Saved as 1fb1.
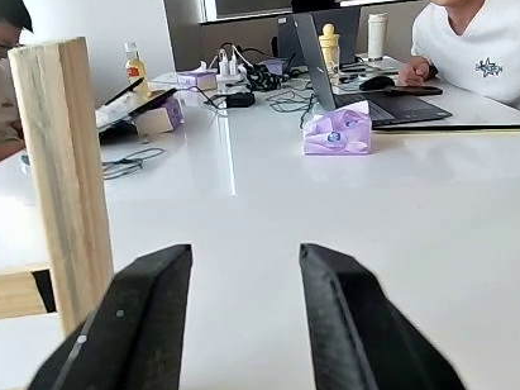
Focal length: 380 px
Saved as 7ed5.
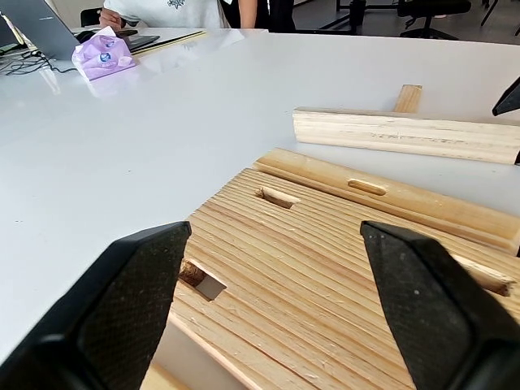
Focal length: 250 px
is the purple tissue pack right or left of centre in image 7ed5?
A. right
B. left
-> B.
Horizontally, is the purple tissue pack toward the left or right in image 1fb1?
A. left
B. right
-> B.
